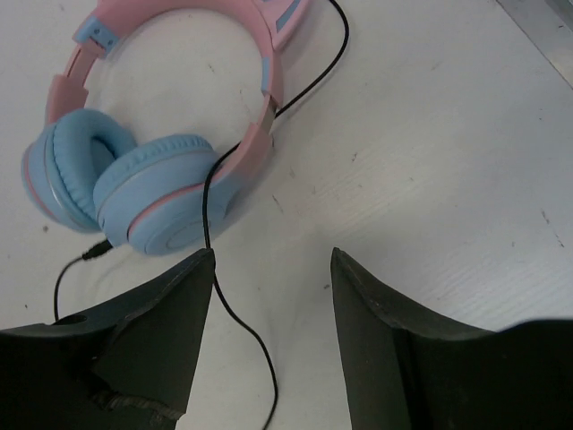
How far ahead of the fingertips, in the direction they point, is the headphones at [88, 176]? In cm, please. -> 8.2 centimetres.
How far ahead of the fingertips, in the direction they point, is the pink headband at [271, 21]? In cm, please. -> 17.7 centimetres.
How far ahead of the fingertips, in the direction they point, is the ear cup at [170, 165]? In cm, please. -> 7.5 centimetres.
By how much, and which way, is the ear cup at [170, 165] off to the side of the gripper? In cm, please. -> 6.4 centimetres to the left.
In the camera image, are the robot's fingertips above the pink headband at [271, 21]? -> No.
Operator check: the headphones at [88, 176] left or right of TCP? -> Left.
